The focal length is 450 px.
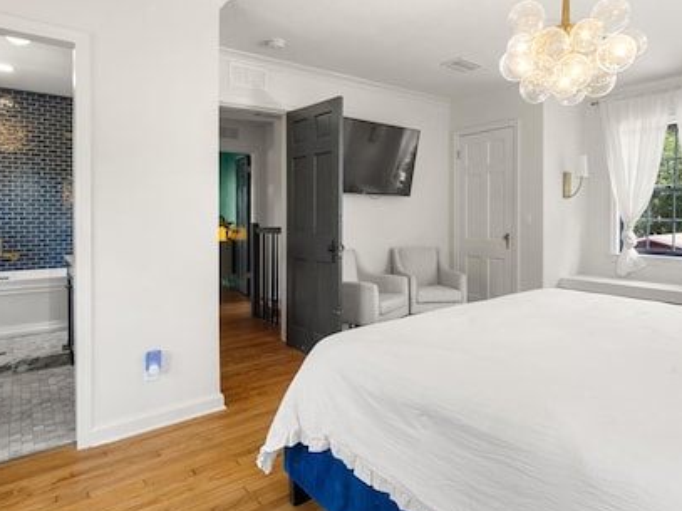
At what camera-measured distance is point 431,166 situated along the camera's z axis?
5275mm

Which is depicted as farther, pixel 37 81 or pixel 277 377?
pixel 37 81

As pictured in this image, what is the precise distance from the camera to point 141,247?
275 cm

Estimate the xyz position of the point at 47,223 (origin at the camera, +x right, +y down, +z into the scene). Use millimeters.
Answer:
(-3238, -386, 5380)

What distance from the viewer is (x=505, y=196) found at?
480 centimetres

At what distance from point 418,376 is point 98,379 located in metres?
1.98

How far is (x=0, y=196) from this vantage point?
16.8ft

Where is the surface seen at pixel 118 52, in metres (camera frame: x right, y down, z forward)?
(-1.24, -1.15, 2.59)

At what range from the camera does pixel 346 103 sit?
15.1 feet

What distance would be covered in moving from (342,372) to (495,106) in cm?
411

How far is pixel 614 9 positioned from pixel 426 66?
2.32 m

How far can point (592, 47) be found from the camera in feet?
6.28

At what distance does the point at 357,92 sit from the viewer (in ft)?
15.3

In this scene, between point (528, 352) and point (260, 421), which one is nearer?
point (528, 352)

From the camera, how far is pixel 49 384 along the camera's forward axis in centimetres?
354

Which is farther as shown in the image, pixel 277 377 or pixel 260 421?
pixel 277 377

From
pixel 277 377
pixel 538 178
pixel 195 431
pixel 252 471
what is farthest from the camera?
pixel 538 178

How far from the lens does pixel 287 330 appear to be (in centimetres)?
449

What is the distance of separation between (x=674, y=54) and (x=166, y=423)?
4.70m

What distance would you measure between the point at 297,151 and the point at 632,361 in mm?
3211

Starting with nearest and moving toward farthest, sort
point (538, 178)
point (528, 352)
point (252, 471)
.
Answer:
1. point (528, 352)
2. point (252, 471)
3. point (538, 178)

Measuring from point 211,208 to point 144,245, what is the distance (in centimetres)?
46

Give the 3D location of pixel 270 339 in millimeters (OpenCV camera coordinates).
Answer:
(-679, 822, 4721)
